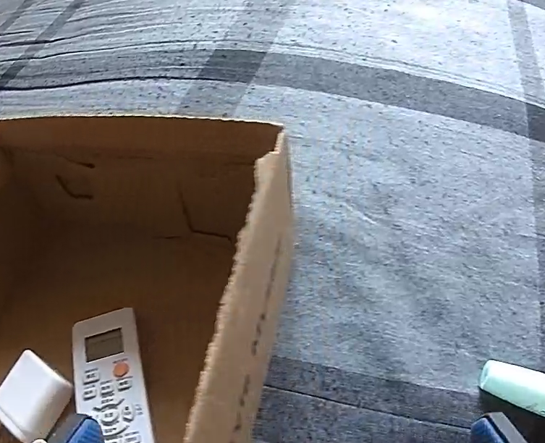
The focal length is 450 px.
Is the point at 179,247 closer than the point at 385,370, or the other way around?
the point at 385,370

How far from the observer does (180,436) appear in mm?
240

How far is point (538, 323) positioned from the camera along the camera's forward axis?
26.6cm

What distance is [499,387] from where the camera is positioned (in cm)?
23.5

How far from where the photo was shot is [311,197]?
33.0cm

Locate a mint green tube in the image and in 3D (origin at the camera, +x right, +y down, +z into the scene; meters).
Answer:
[540,391], at (0.166, 0.100, 0.224)

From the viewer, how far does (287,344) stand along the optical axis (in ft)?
0.89

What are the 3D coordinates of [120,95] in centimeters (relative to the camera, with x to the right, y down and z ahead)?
(-15.3, -13.1, 42.3)

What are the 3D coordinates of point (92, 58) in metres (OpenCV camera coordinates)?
(-0.212, -0.198, 0.476)

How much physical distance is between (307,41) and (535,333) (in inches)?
14.00

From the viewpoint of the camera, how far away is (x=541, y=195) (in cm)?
32.9

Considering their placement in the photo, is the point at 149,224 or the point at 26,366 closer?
the point at 26,366

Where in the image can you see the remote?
(116,416)

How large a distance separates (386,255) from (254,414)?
142mm

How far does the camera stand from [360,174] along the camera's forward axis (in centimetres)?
34.4

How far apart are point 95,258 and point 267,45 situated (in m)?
0.28

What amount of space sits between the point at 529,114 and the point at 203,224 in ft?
1.08

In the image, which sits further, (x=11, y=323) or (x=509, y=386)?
(x=11, y=323)

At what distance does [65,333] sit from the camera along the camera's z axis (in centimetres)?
28.3
